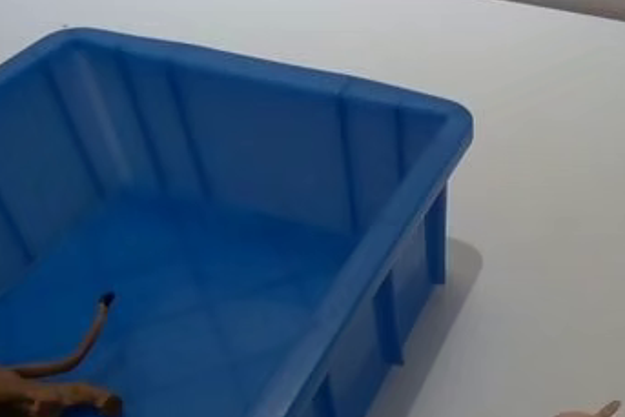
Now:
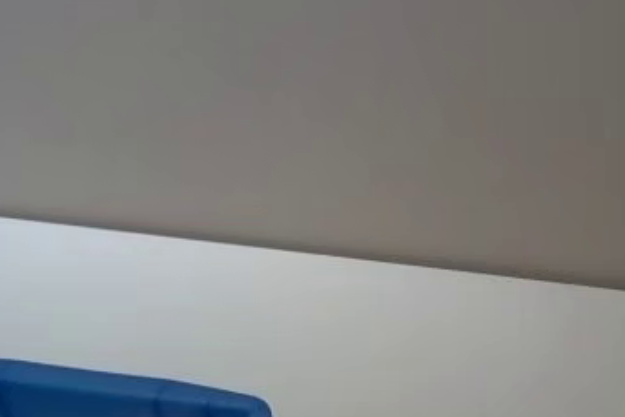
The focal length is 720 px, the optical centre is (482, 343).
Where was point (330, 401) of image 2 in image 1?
[521, 151]
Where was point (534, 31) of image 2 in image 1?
out of view
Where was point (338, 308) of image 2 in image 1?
[530, 57]
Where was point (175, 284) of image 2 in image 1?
[351, 19]
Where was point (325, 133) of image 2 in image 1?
out of view
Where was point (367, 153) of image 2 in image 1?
out of view
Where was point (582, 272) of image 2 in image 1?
out of view
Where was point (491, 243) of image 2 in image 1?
out of view
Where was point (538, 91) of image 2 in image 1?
out of view
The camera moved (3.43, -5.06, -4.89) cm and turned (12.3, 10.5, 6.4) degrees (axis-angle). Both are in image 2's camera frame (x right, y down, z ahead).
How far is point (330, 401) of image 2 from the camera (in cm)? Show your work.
Match in image 1: (521, 151)
Lens distortion: small
Corrected for the turn = (521, 151) rotated by (-12.3, -10.5, -6.4) degrees = (376, 313)
Shift in y = 313 - 401 = -88 px
Pixels from centre = 313 - 343 = -30 px
Depth = (focal length * move down - pixels from centre * move ahead) / shift = (720 * (-5.06) - (-30) * (-4.89)) / (-88) = (-3643.2 - 146.7) / (-88) = -3789.9 / (-88) = 43.1 cm
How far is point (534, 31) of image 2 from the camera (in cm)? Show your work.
Match in image 1: out of view, so can't triangulate
Depth ~ 46.2 cm
